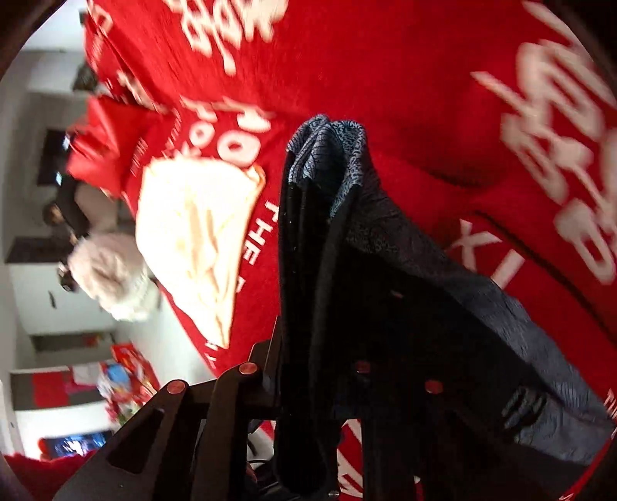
Judging by depth only, is the point at (257, 281) nearer to the viewer than the point at (388, 165)? Yes or no? No
I need to know: is the point at (437, 389) nearer the camera than the point at (248, 315) is? Yes or no? Yes
Roughly how much farther back than the point at (252, 329) is the point at (157, 370)? A rough figure will do. Say it as you would aloud. One thousand three hundred sixty-six millimetres
What's the spatial distance between the point at (157, 370) and the point at (437, 389)? A rough figure will do. Say it as you would aloud. Two thousand three hundred eighty-four millimetres
Estimate depth: the point at (263, 329). A rough figure will do. Say it as you would aloud. Three hundred forty-nine millimetres
